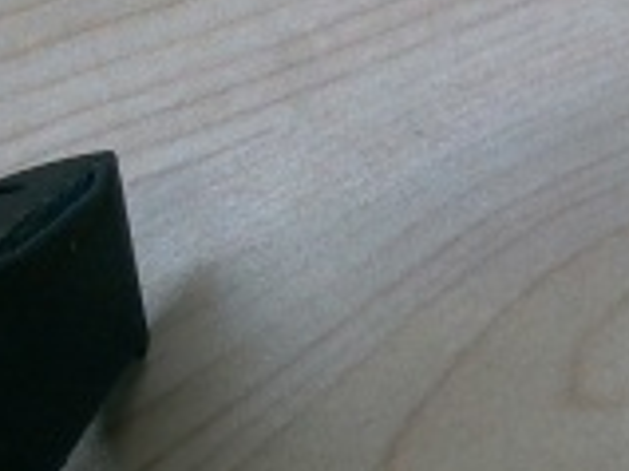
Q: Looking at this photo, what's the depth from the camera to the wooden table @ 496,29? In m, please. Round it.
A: 0.11 metres.
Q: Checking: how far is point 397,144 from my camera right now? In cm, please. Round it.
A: 11 centimetres.
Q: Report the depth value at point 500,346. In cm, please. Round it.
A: 10 centimetres.
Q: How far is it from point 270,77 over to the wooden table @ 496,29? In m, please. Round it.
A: 0.03 metres.
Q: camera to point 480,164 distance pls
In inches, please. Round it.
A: 4 inches.
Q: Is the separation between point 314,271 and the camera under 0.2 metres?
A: Yes.
